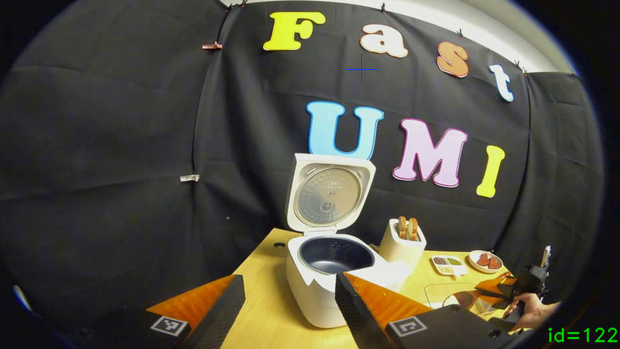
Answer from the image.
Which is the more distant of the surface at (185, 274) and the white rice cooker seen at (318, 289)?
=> the surface at (185, 274)
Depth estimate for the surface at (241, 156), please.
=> 89.7 cm
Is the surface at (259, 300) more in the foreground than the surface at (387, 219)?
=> yes
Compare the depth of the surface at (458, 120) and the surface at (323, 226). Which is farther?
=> the surface at (458, 120)
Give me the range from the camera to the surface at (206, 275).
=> 89.3 cm
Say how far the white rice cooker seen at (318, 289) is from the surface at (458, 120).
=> 98.1 cm
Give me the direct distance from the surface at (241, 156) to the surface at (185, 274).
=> 72.9 cm
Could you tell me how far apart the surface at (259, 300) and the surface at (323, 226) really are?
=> 30.6 cm
